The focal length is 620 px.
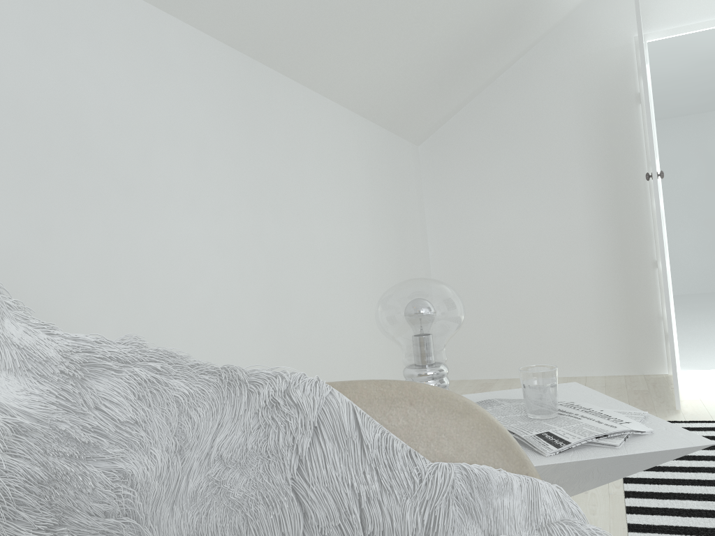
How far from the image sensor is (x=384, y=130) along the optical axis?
11.8ft

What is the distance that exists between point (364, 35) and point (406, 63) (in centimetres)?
52

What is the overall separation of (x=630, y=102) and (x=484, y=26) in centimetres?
117

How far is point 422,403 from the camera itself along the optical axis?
0.81 metres

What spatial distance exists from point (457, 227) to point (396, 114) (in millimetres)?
1008

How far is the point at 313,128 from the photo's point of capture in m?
2.68

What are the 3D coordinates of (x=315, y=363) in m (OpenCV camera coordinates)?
(-0.17, 0.38, 2.48)

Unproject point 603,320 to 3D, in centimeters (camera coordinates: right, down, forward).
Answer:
(154, 33, 388)

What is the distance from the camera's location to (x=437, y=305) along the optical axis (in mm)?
1177

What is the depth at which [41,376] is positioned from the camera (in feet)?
2.10

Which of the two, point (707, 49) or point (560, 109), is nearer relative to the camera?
point (560, 109)

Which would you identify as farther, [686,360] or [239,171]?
[686,360]

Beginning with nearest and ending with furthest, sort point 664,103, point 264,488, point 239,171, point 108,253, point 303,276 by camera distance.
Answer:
point 264,488 < point 108,253 < point 239,171 < point 303,276 < point 664,103

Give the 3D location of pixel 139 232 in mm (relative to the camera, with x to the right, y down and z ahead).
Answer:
(-565, -92, 1607)

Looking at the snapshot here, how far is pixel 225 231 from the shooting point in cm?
198

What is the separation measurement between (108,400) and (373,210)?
268 cm

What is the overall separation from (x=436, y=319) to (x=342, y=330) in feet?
5.30

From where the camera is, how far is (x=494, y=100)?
13.4 feet

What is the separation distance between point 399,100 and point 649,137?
128 cm

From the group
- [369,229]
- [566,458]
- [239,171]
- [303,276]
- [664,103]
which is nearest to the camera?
[566,458]

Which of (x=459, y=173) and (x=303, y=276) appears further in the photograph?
(x=459, y=173)

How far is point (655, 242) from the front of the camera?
12.3 ft

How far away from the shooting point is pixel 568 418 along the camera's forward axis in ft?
3.47
